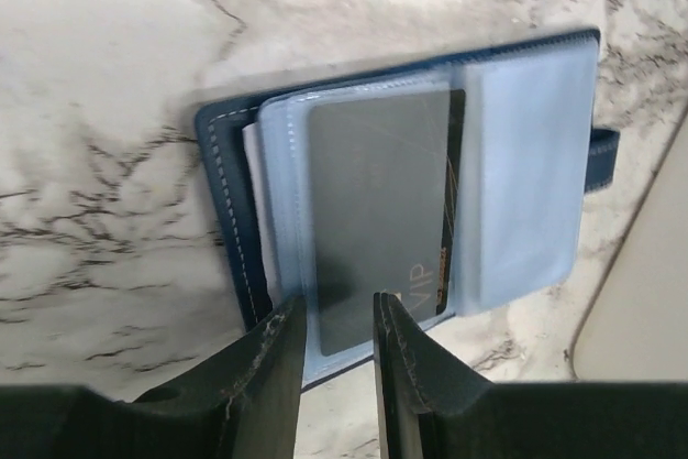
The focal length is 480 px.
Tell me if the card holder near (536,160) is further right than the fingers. yes
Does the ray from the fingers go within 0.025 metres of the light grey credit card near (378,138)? no
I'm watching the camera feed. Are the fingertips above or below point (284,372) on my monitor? above
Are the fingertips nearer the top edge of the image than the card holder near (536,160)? no
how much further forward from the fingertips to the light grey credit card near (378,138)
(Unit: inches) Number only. 1.3
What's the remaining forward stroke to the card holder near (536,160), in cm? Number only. 5.4
